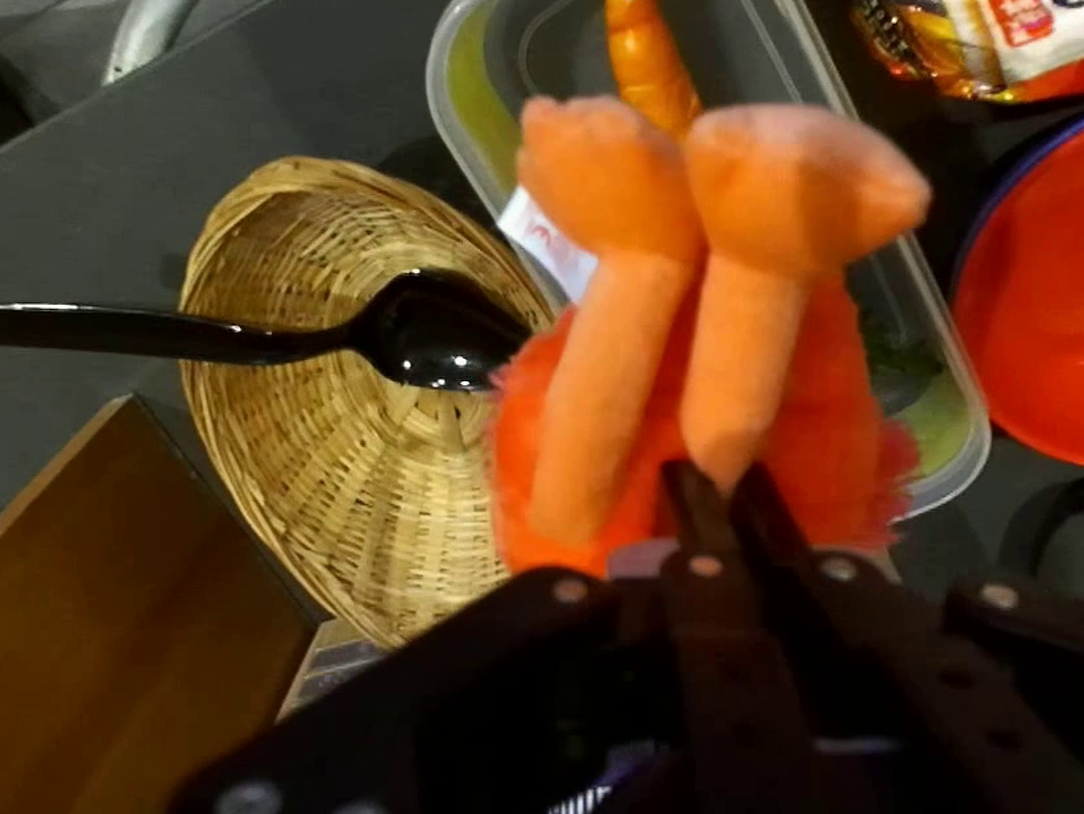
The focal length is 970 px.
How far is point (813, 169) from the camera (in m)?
0.133
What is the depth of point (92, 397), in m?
0.479
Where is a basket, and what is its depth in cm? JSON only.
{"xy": [350, 453], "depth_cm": 45.6}
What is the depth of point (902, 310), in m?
0.373
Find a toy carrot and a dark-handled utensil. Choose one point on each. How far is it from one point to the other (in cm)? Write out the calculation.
Toy carrot: pixel (654, 83), depth ≈ 31.8 cm
Dark-handled utensil: pixel (431, 331), depth ≈ 40.4 cm
Gap in the image plane ≈ 11.1 cm
Depth gap = 40.4 - 31.8 = 8.6 cm
Total distance = √(gap in the image plane² + depth gap²) = √(11.1² + 8.6²) = 14.0 cm
